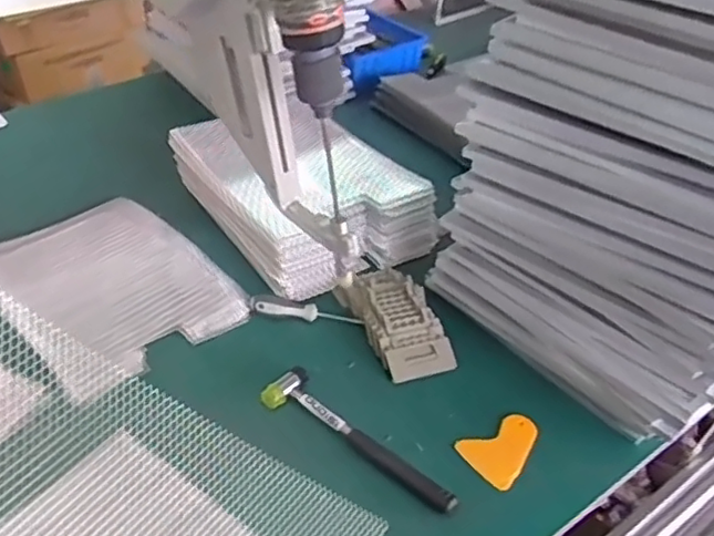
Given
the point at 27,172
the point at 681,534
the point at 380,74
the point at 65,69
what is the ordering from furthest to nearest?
the point at 65,69
the point at 380,74
the point at 27,172
the point at 681,534

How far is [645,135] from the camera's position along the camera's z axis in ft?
1.986

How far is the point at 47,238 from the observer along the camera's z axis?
90.7 cm

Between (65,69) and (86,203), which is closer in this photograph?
(86,203)

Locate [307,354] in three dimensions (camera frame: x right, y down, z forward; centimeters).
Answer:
(-6.3, 10.8, 82.3)

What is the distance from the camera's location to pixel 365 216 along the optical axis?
0.959 metres

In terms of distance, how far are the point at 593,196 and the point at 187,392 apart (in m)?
0.468

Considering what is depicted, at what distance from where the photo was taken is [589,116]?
637mm

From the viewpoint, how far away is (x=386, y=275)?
922 millimetres

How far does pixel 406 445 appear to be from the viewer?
0.730 metres

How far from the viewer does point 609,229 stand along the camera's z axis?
0.670m

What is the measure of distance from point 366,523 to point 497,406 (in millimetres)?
366

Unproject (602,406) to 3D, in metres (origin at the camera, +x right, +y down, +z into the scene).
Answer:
(0.274, 0.159, 0.784)

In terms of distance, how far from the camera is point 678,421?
2.321 ft

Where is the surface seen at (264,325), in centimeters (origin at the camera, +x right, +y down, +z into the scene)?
(-12.0, 7.4, 85.0)

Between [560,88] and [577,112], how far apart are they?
0.026 meters

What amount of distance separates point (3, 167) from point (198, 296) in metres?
0.623

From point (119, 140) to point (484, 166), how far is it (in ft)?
2.723

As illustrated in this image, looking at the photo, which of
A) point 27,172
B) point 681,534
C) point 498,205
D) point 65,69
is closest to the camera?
point 498,205

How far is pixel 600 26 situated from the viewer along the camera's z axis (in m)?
0.594

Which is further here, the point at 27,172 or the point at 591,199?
the point at 27,172

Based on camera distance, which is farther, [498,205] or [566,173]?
[498,205]

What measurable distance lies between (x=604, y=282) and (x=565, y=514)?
23.8 centimetres
